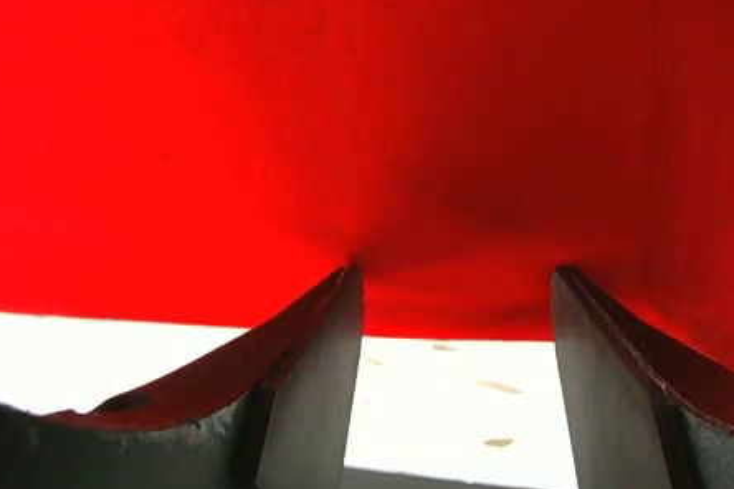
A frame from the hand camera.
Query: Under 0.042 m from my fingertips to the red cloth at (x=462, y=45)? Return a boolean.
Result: false
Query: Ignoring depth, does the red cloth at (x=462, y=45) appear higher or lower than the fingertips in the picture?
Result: higher
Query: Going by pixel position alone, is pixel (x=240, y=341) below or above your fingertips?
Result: below
